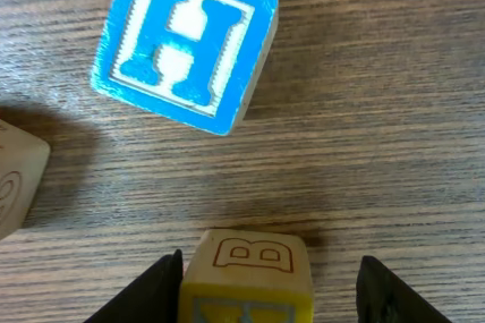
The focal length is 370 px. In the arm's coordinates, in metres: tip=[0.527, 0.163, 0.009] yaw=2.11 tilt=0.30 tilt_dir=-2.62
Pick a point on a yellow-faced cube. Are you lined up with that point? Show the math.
Yellow-faced cube: at (246, 288)
Going straight down, the gripper lands at: (268, 273)
Error right in the picture ≈ -0.004 m
Error up in the picture ≈ 0.005 m (measured in the arm's xy plane; from this camera angle, the point appears below the landing spot)
Picture right, in the arm's axes = (cos(yaw), sin(yaw)) = (cos(2.11), sin(2.11)) = (-0.513, 0.858)
Picture up, in the arm's axes = (-sin(yaw), cos(yaw)) = (-0.858, -0.513)
Move = error right · picture right + error up · picture up = -0.004 · (-0.513, 0.858) + 0.005 · (-0.858, -0.513) = (-0.002, -0.006) m
New position = tip + move = (0.527, 0.163) + (-0.002, -0.006) = (0.525, 0.157) m
Length of the move = √((-0.002)² + (-0.006)²) = 0.006 m
Lined up (within 0.02 m)? 0.006 < 0.02, so yes
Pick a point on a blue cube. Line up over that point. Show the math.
Blue cube: at (190, 24)
Going straight down, the gripper lands at: (268, 273)
Error right in the picture ≈ -0.016 m
Error up in the picture ≈ 0.059 m
Picture right, in the arm's axes = (cos(yaw), sin(yaw)) = (cos(2.11), sin(2.11)) = (-0.513, 0.858)
Picture up, in the arm's axes = (-sin(yaw), cos(yaw)) = (-0.858, -0.513)
Move = error right · picture right + error up · picture up = -0.016 · (-0.513, 0.858) + 0.059 · (-0.858, -0.513) = (-0.042, -0.044) m
New position = tip + move = (0.527, 0.163) + (-0.042, -0.044) = (0.485, 0.119) m
Length of the move = √((-0.042)² + (-0.044)²) = 0.061 m
Lined up before moving (within 0.02 m)? 0.061 ≥ 0.02, so no
